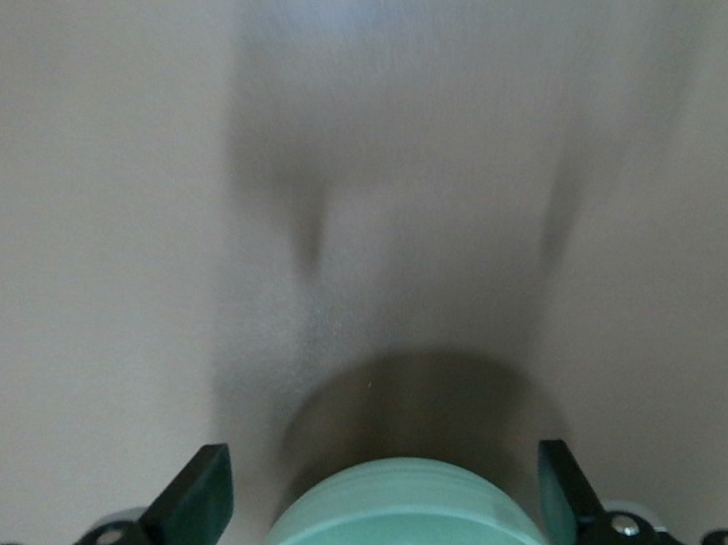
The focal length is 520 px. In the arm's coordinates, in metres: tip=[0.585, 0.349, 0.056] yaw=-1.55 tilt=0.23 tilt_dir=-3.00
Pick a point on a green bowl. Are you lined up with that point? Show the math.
Green bowl: at (381, 532)
Going straight down, the gripper lands at: (390, 355)
Error right in the image ≈ -0.007 m
Error up in the image ≈ -0.077 m
Image right, in the arm's axes = (cos(yaw), sin(yaw)) = (cos(-1.55), sin(-1.55)) = (0.021, -1.000)
Image up, in the arm's axes = (-sin(yaw), cos(yaw)) = (1.000, 0.021)
Move = error right × image right + error up × image up = -0.007 × (0.021, -1.000) + (-0.077) × (1.000, 0.021) = (-0.077, 0.005) m
Target = tip + move = (0.585, 0.349) + (-0.077, 0.005) = (0.508, 0.354) m
Length of the move = √((-0.077)² + 0.005²) = 0.077 m
Lined up (within 0.02 m)? 0.077 ≥ 0.02, so no
